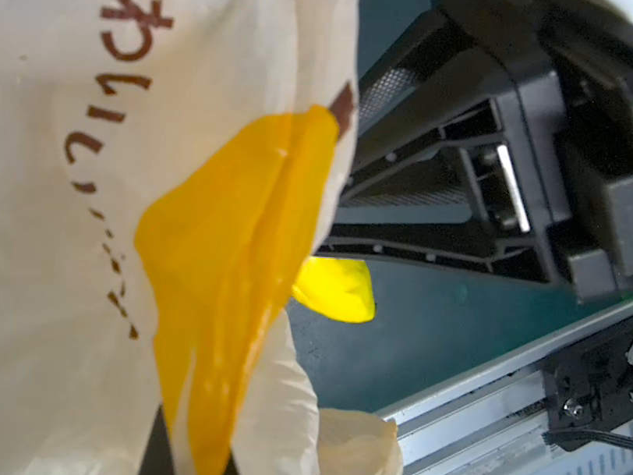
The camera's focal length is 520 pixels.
1. Give me the range from the camera to point <591, 179>. Give it in centimeters. Roughly is fine. Spell it out.
fourteen centimetres
2. What distance separates point <604, 108> from the camera, in centimeters? Roughly is fine. Spell it out.
fourteen centimetres
3. Estimate how far from the lens point <488, 349> is. Give it in centimeters. Roughly is fine. Spell it out.
forty-three centimetres
4. how much further back is point <617, 313> compared to point <177, 469>
Give it in centimeters. Roughly is fine. Spell it out.
forty centimetres
5. how far apart point <488, 349> and point <574, 201>
Give it in centimeters. Roughly is fine. Spell it out.
twenty-nine centimetres
6. Give the 3D distance separating point <617, 313> and point <591, 179>. Give it in centimeters. Roughly is fine. Spell it out.
thirty-eight centimetres
7. Tell me if point <460, 434> is nearer to the camera than 100 centimetres.
yes
8. In this picture, how far from the camera is point <574, 201>, in centimeters? Roughly is fine. Spell it out.
fifteen centimetres
